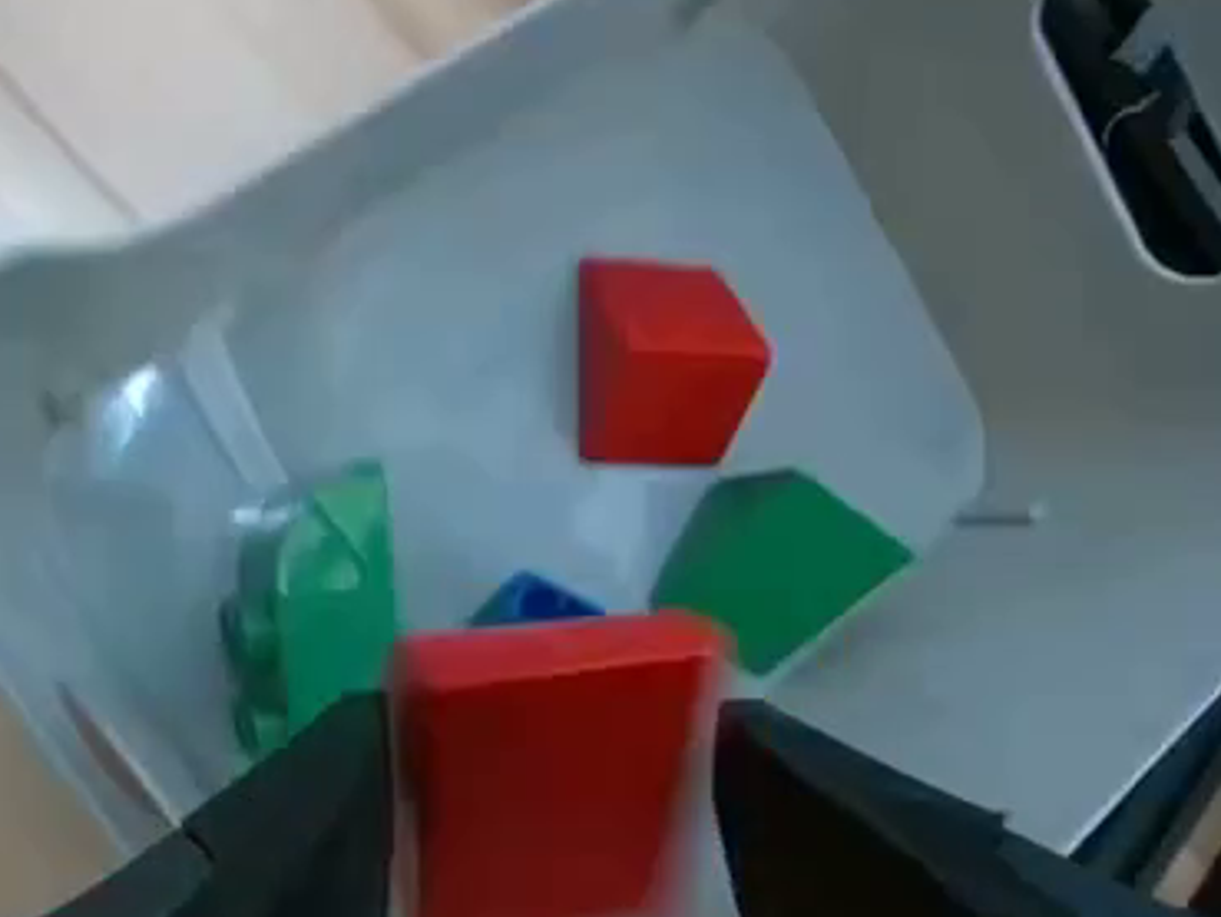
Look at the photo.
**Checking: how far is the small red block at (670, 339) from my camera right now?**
Approx. 19.6 cm

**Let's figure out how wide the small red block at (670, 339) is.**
Approx. 3.5 cm

